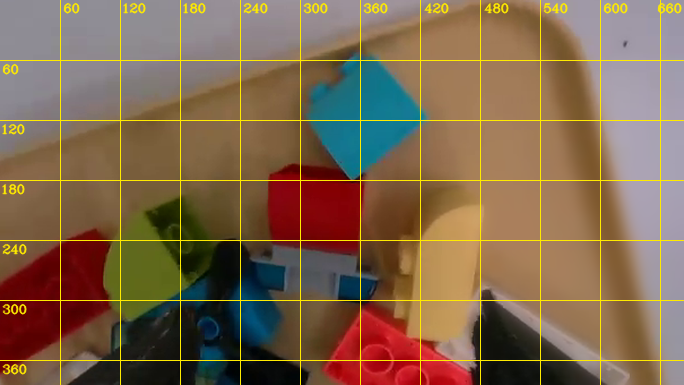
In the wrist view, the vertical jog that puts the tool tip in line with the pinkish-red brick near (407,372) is 78 millimetres down.
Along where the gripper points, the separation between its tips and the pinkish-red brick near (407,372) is 51 millimetres.
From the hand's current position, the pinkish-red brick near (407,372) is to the right.
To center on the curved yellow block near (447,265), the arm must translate right.
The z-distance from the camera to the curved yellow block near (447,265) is 147 millimetres.
